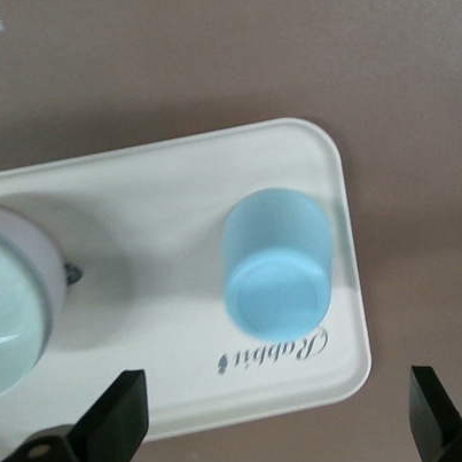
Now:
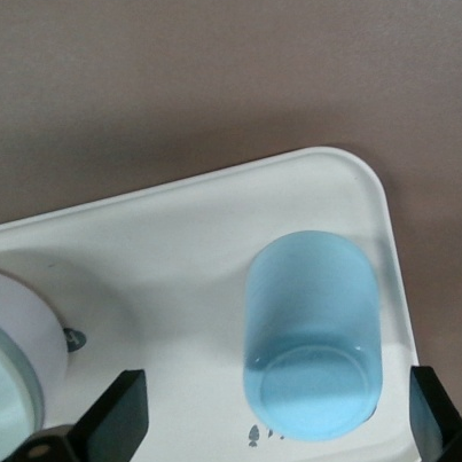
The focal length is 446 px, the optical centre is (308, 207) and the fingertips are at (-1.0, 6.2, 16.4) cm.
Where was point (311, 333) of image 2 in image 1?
[278, 254]
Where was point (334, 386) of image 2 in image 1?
[294, 299]
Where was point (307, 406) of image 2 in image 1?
[272, 312]
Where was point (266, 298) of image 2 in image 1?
[241, 234]
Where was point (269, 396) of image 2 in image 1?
[244, 300]
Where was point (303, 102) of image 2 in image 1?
[278, 81]
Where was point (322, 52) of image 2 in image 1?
[296, 42]
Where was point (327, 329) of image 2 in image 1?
[290, 253]
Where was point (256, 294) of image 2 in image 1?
[233, 232]
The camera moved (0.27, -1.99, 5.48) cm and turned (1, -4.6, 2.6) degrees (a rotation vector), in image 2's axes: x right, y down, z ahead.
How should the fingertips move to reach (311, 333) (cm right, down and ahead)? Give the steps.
Match in image 1: (278, 254)
Lens distortion: small
Corrected for the turn = (278, 254) rotated by (-1, 4.6, -2.6) degrees = (316, 262)
Shift in y = 262 - 333 = -71 px
Pixels from centre = 262 - 207 = 55 px
Depth = (focal length · move down - pixels from centre · move ahead) / shift = (446 · (-1.99) - 55 · 5.48) / (-71) = (-887.54 - 301.4) / (-71) = -1188.94 / (-71) = 16.7 cm
Right of the camera = (x - centre x) · depth / focal length = (311 - 308) · 16.7 / 446 = 0.1 cm
Down from the camera = (y - centre y) · depth / focal length = (333 - 207) · 16.7 / 446 = 4.7 cm
Offset = (right, down, depth) - fingertips = (0.1, 4.7, 16.7) - (-1.0, 6.2, 16.4) = (1.1, -1.5, 0.3) cm
Would closing now pinch that exact spot? maybe
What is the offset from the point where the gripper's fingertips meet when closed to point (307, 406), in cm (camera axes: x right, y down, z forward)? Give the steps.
Match in image 1: (272, 312)
Lens distortion: small
Corrected for the turn = (272, 312) rotated by (-1, 4.6, -2.6) degrees = (313, 321)
Shift in y = 321 - 406 = -85 px
Pixels from centre = 321 - 207 = 114 px
Depth = (focal length · move down - pixels from centre · move ahead) / shift = (446 · (-1.99) - 114 · 5.48) / (-85) = (-887.54 - 624.72) / (-85) = -1512.26 / (-85) = 17.8 cm
Right of the camera = (x - centre x) · depth / focal length = (307 - 308) · 17.8 / 446 = 0.0 cm
Down from the camera = (y - centre y) · depth / focal length = (406 - 207) · 17.8 / 446 = 7.9 cm
Offset = (right, down, depth) - fingertips = (0.0, 7.9, 17.8) - (-1.0, 6.2, 16.4) = (1.0, 1.7, 1.4) cm
Would closing now pinch that exact spot? no
